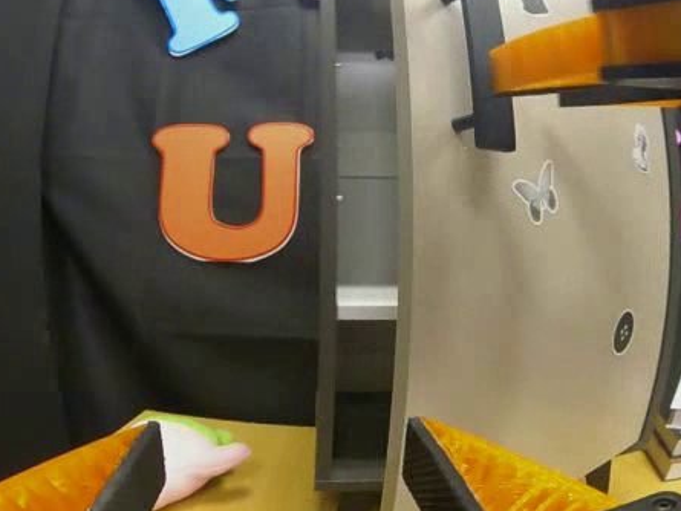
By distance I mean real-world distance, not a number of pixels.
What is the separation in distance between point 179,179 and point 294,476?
2.131 feet

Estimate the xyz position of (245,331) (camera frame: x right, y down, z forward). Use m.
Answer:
(-0.182, 0.170, 0.933)

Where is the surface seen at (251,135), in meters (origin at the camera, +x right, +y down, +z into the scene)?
(-0.170, -0.263, 0.908)

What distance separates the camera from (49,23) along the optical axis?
79.3 centimetres

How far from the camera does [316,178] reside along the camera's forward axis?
36.08 inches

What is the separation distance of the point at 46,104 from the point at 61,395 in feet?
2.390

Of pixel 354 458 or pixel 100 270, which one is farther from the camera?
pixel 100 270

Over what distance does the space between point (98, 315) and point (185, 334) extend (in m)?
0.202

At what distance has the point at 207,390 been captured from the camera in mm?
949

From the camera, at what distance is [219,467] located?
58.6 cm

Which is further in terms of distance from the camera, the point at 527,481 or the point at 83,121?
the point at 83,121

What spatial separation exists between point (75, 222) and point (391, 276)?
72.3cm

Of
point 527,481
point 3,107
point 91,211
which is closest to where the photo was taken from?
point 527,481

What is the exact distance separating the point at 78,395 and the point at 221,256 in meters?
0.504

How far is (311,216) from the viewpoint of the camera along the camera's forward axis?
0.922m

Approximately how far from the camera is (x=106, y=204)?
2.948ft

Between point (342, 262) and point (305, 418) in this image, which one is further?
point (305, 418)

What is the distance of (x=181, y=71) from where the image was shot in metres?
0.909

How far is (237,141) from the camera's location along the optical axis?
915 mm

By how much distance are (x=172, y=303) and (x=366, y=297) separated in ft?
1.918

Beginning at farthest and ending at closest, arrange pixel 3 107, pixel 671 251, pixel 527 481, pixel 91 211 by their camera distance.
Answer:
1. pixel 91 211
2. pixel 3 107
3. pixel 671 251
4. pixel 527 481

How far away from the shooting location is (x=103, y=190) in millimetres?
896

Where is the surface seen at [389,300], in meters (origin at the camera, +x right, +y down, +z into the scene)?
(0.047, 0.049, 0.462)
